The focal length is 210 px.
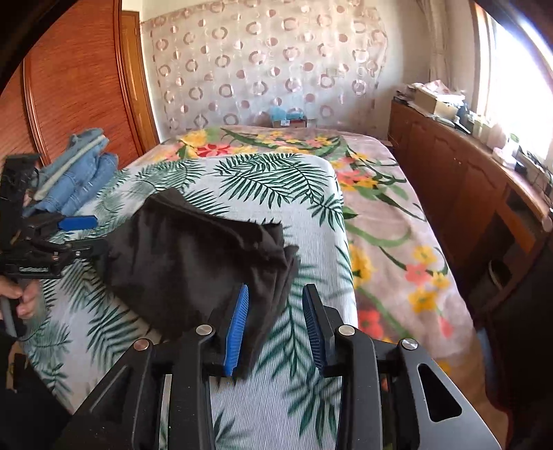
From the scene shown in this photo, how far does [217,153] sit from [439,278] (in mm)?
1205

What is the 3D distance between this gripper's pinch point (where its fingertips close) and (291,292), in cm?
8.1

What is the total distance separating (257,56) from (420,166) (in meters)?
1.669

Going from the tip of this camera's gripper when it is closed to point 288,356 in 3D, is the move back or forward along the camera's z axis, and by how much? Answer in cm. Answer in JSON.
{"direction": "forward", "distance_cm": 3.3}

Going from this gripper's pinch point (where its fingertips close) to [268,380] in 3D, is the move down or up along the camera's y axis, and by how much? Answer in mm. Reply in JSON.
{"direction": "down", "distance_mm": 81}

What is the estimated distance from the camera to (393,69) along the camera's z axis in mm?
1312

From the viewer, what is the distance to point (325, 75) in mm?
1498

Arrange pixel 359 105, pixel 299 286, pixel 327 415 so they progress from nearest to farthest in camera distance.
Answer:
pixel 327 415 < pixel 299 286 < pixel 359 105

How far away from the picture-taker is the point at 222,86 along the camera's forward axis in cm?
163.6

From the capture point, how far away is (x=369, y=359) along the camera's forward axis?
2.37 inches

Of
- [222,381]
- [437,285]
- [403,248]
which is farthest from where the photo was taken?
[403,248]

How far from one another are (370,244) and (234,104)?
188.0cm

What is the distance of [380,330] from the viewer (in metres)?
0.421

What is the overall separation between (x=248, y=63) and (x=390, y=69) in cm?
131.6

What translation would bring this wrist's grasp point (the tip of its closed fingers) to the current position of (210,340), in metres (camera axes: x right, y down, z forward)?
(-0.028, 0.005, -0.054)

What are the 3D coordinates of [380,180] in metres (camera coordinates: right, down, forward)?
(0.460, -0.247, 0.861)

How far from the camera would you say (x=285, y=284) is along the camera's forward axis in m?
0.209

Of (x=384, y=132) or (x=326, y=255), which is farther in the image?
(x=384, y=132)

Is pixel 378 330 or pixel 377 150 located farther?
pixel 377 150

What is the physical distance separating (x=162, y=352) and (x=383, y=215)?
77.2cm

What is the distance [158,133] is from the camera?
1.984 metres

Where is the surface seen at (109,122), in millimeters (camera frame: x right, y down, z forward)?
(-973, -657, 817)

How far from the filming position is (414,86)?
115.5 cm

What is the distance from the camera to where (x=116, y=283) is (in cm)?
18.3

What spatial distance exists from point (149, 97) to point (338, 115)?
2007 mm

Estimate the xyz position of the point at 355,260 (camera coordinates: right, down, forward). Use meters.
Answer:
(0.219, 0.067, 0.574)

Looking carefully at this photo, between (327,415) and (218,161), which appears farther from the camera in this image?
(218,161)
